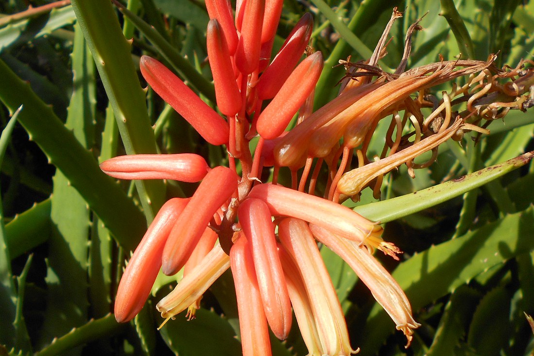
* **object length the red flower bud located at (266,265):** 3 cm
